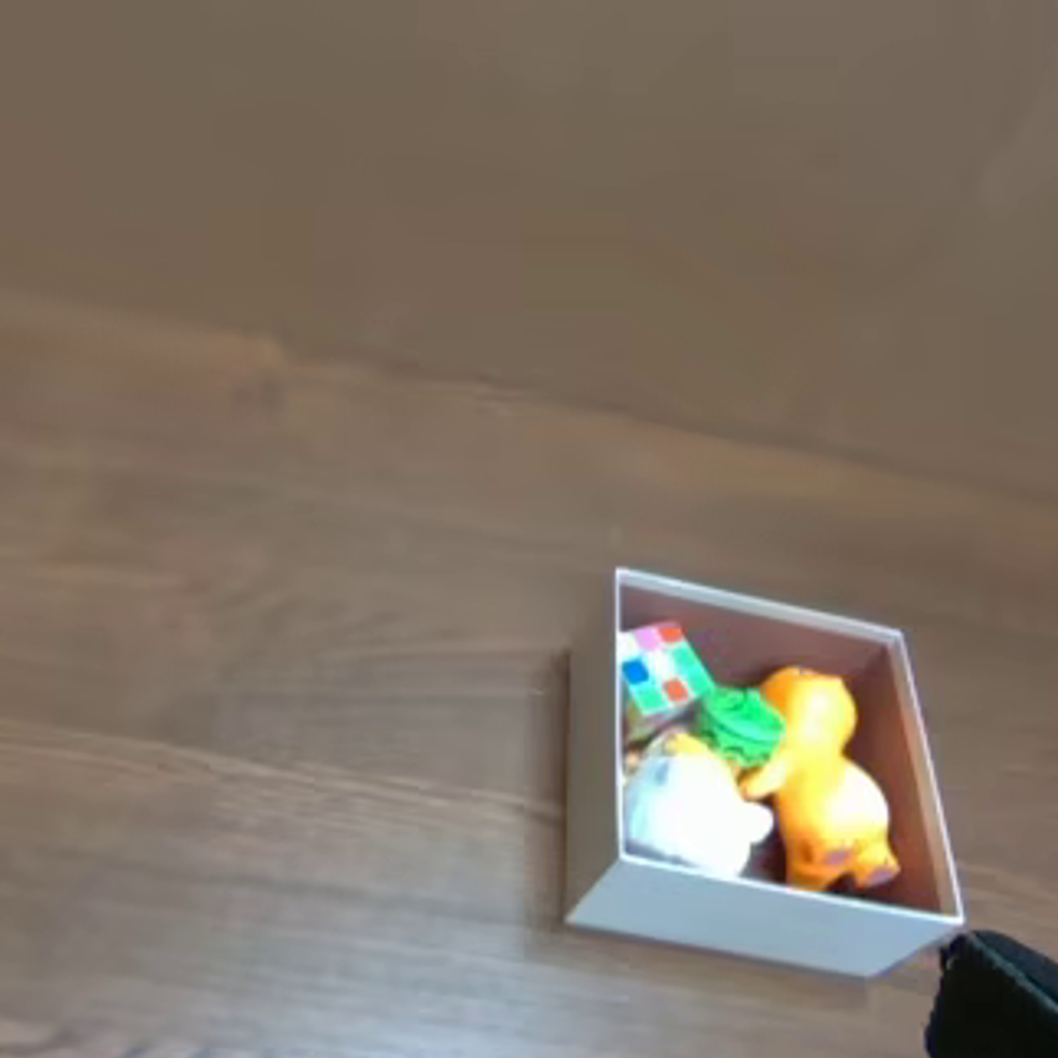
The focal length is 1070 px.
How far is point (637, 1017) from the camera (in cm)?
57.9
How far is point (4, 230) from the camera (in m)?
0.782
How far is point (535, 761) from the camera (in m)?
0.663
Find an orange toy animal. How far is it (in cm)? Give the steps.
Position in the image: (830, 800)
Endpoints: (774, 676), (841, 878)
Span in the image = sqrt((841 - 774)^2 + (878 - 676)^2) = 213 px
Actual span ≈ 13.0 cm
Distance = focal length * actual span / span in the image = 1070 * 13.0 / 213 = 65.3 cm
